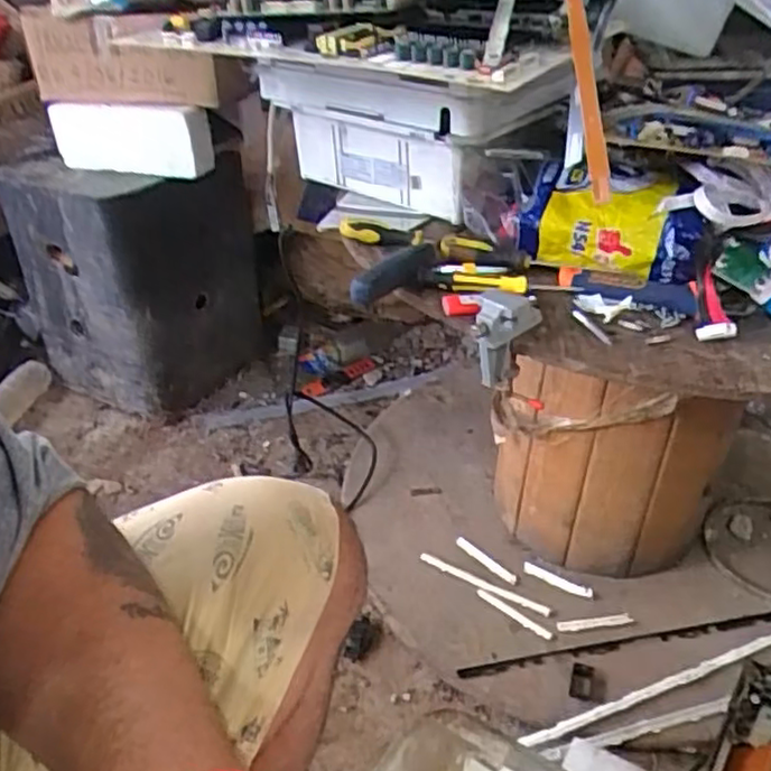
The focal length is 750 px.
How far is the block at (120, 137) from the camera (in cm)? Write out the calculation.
Endpoints: (54, 138), (213, 144)
True size: about 25.1 cm
Apparent size = sqrt((213 - 54)^2 + (144 - 138)^2) = 159 px
Distance = focal length * true size / apparent size = 750 * 25.1 / 159 = 118.4 cm
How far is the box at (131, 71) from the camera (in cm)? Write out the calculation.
Endpoints: (27, 54), (213, 61)
True size: about 27.9 cm
Apparent size = sqrt((213 - 27)^2 + (61 - 54)^2) = 186 px
Distance = focal length * true size / apparent size = 750 * 27.9 / 186 = 112.5 cm
